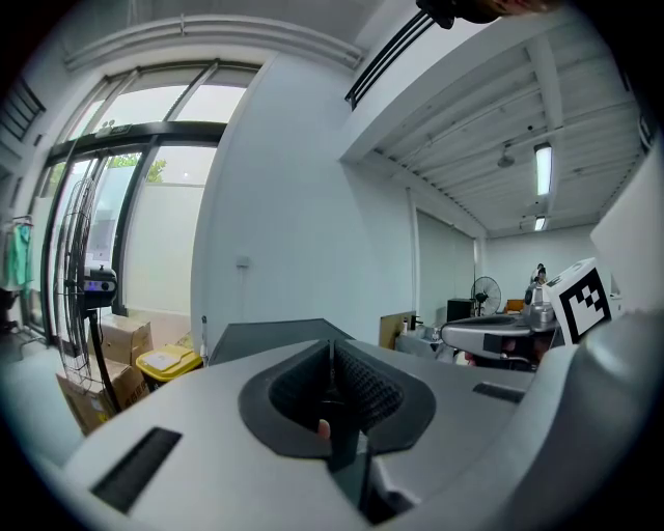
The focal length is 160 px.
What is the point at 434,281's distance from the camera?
2592mm

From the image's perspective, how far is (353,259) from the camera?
1597mm

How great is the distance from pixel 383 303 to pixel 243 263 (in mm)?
1511

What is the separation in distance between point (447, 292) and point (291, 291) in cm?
326.4

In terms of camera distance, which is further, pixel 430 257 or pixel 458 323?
pixel 430 257

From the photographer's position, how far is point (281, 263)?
127.8cm

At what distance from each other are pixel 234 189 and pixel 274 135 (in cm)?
74.0

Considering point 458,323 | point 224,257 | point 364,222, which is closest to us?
point 458,323

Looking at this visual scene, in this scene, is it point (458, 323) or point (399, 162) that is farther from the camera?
point (399, 162)

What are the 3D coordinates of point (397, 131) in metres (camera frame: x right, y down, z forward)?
(0.751, -1.442, 1.369)

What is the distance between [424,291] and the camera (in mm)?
2419

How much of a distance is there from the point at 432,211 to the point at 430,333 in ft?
7.337

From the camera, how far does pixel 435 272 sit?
8.633 ft

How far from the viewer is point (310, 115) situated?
1502mm

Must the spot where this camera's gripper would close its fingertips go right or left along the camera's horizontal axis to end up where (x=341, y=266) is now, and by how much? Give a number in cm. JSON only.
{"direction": "right", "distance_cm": 10.6}

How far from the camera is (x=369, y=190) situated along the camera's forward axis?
5.879 ft

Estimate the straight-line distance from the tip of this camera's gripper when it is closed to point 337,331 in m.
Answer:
0.811

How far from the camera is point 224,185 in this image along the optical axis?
43.29 inches

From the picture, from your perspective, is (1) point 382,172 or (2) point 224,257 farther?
(1) point 382,172

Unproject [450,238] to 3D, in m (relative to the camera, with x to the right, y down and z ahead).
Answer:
(2.794, -0.531, 3.105)

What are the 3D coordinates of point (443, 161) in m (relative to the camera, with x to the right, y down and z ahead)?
(1.559, -1.374, 1.669)

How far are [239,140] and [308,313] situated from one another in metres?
1.765

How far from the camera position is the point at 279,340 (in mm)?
684

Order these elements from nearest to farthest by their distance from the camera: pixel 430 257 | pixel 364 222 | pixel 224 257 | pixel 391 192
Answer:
pixel 224 257 → pixel 364 222 → pixel 391 192 → pixel 430 257

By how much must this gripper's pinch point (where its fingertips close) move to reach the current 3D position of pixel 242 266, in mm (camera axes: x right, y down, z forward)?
(-697, -13, 1029)

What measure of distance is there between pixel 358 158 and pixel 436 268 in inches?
94.43

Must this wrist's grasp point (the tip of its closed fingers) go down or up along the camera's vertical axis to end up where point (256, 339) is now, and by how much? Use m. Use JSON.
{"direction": "down", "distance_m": 0.327}
